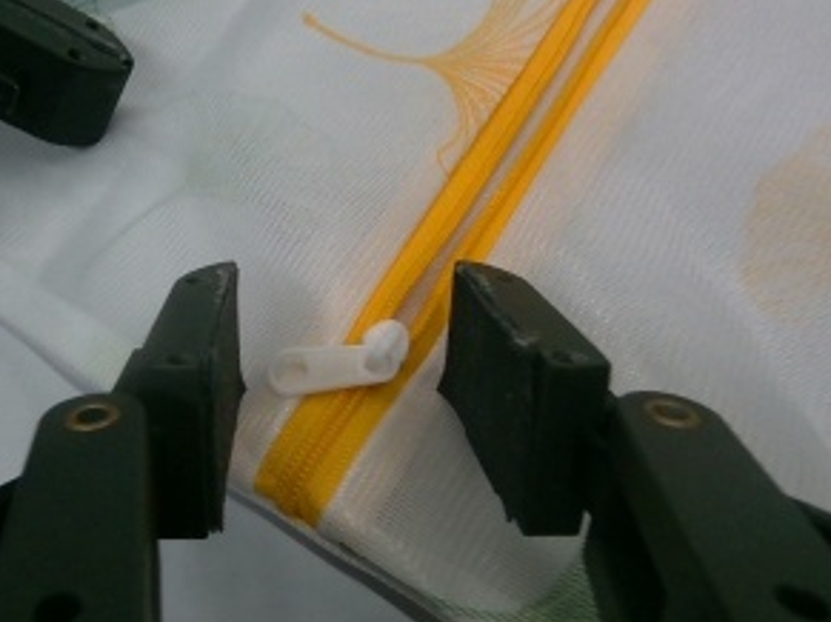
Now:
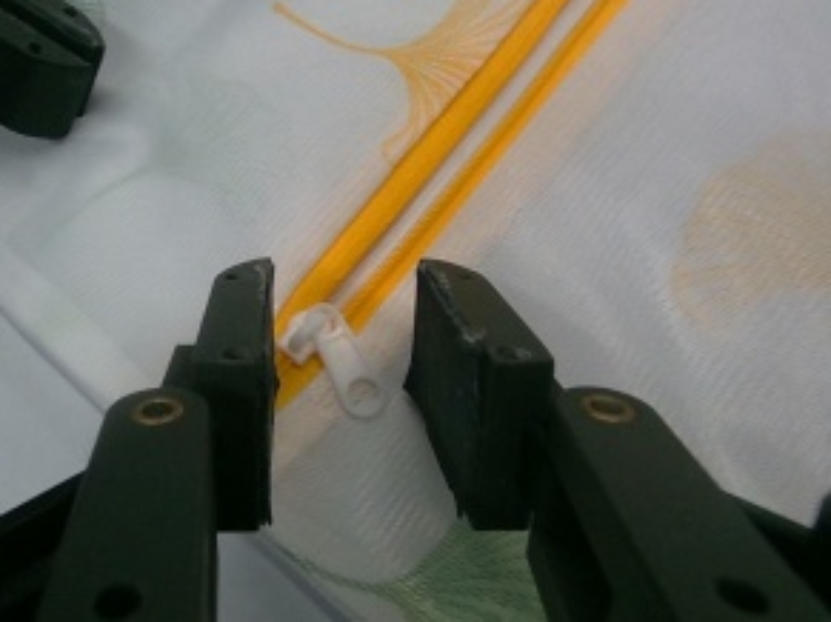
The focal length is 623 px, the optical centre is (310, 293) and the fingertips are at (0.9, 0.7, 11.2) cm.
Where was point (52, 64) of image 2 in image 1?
[92, 69]
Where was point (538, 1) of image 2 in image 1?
[568, 4]
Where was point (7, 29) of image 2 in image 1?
[44, 36]
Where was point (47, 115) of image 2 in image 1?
[81, 125]
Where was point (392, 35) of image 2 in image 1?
[430, 44]
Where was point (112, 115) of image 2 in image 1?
[137, 134]
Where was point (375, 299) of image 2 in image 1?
[443, 308]
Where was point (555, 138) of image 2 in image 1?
[603, 138]
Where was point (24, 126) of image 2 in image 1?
[56, 137]
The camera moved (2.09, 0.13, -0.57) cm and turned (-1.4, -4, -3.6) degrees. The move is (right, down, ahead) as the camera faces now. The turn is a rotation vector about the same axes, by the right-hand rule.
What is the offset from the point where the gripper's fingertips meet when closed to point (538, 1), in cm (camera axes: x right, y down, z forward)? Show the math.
In image 1: (568, 4)
Lens distortion: small
Corrected for the turn = (568, 4) rotated by (1.4, 4, 3.6) degrees = (643, -6)
Shift in x = 643 - 538 = 105 px
Pixels from centre = 643 - 310 = 333 px
Depth = (focal length * move right - pixels from centre * move ahead) / shift = (623 * 2.09 - 333 * (-0.57)) / 105 = (1302.07 - (-189.81)) / 105 = 1491.88 / 105 = 14.2 cm
Right of the camera = (x - centre x) * depth / focal length = (538 - 310) * 14.2 / 623 = 5.2 cm
Down from the camera = (y - centre y) * depth / focal length = (1 - 293) * 14.2 / 623 = -6.7 cm
From the fingertips = (right, down, depth) - fingertips = (5.2, -6.7, 14.2) - (0.9, 0.7, 11.2) = (4.3, -7.4, 3.0) cm
Would closing now pinch that exact spot? no
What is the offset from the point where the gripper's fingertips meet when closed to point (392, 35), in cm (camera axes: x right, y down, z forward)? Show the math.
In image 1: (430, 44)
Lens distortion: small
Corrected for the turn = (430, 44) rotated by (1.4, 4, 3.6) degrees = (494, 31)
Shift in x = 494 - 392 = 102 px
Pixels from centre = 494 - 310 = 184 px
Depth = (focal length * move right - pixels from centre * move ahead) / shift = (623 * 2.09 - 184 * (-0.57)) / 102 = (1302.07 - (-104.88)) / 102 = 1406.95 / 102 = 13.8 cm
Right of the camera = (x - centre x) * depth / focal length = (392 - 310) * 13.8 / 623 = 1.8 cm
Down from the camera = (y - centre y) * depth / focal length = (35 - 293) * 13.8 / 623 = -5.7 cm
From the fingertips = (right, down, depth) - fingertips = (1.8, -5.7, 13.8) - (0.9, 0.7, 11.2) = (0.9, -6.4, 2.6) cm
Would closing now pinch that exact spot? no
